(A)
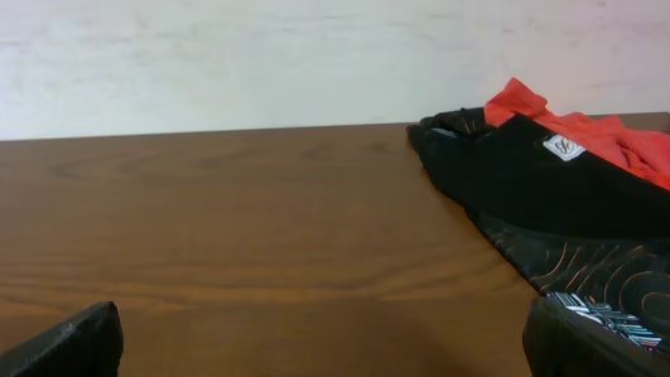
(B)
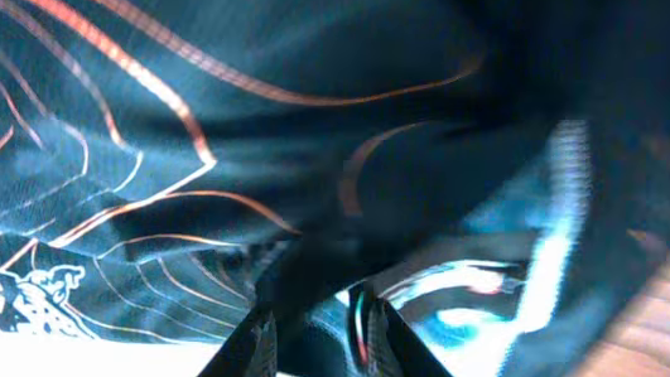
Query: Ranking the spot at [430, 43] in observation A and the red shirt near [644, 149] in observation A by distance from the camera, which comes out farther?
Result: The spot at [430, 43] in observation A
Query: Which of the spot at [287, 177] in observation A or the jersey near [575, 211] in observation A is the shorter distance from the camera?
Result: The jersey near [575, 211] in observation A
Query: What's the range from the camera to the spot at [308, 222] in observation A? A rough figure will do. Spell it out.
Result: Four hundred fourteen millimetres
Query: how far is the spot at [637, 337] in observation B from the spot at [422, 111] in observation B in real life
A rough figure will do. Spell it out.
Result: One hundred fifteen millimetres
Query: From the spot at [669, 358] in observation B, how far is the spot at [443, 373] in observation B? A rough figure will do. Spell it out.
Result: One hundred thirty-three millimetres
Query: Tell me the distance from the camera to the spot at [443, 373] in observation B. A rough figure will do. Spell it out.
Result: Sixty-three millimetres
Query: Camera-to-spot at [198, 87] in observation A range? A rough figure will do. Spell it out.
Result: Five hundred seventy-one millimetres
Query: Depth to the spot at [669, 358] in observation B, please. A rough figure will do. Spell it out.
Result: One hundred forty-six millimetres
